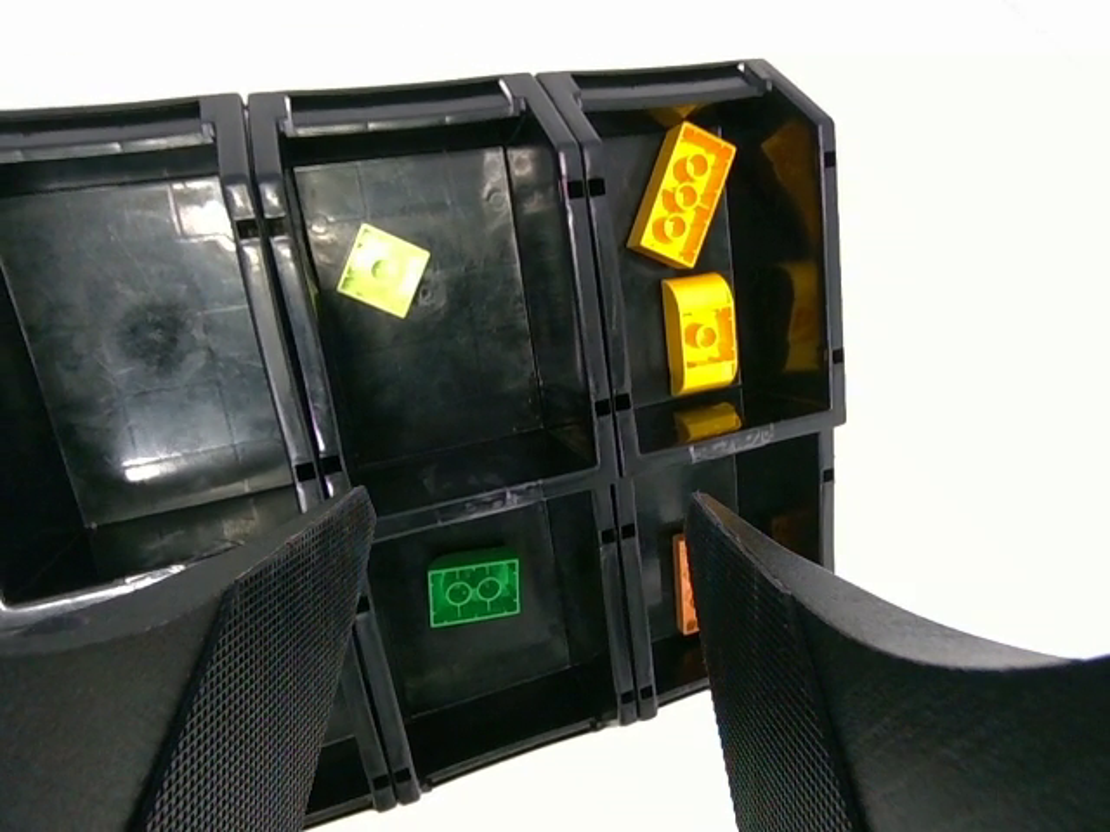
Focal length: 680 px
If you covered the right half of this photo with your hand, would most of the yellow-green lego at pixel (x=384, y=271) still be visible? yes
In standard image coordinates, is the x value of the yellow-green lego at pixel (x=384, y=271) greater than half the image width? no
